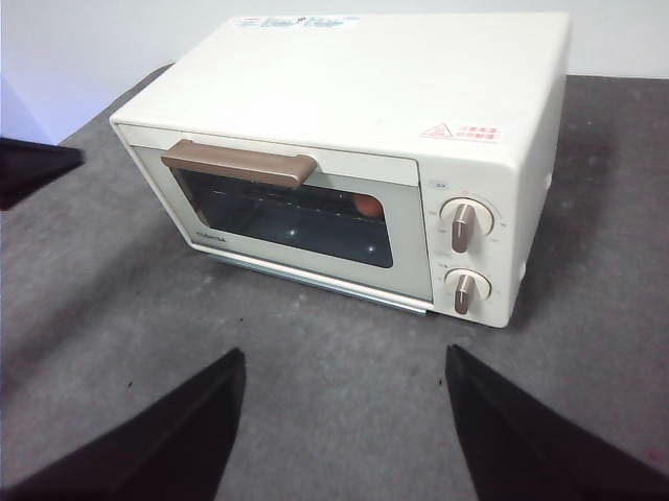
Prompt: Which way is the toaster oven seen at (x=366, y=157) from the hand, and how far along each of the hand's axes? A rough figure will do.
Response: 16 millimeters to the right, 14 millimeters up, 224 millimeters forward

